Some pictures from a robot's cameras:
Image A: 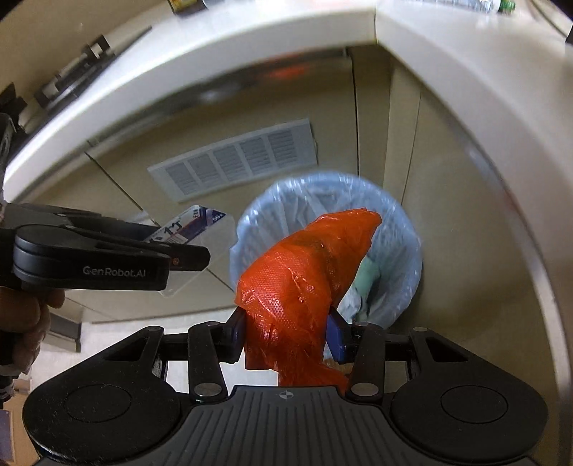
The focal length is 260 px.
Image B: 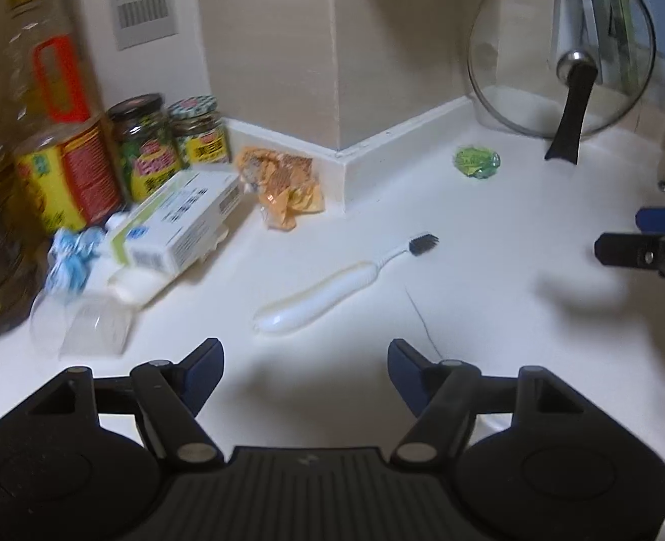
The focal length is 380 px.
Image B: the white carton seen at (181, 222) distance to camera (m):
0.270
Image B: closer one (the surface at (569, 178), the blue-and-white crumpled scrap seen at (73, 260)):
blue-and-white crumpled scrap seen at (73, 260)
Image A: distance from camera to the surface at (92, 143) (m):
0.261
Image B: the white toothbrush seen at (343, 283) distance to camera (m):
0.290
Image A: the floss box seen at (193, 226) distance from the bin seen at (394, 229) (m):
0.256
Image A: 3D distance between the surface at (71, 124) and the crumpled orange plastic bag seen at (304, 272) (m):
0.305
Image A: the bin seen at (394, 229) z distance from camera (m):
0.338
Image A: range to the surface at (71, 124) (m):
0.208
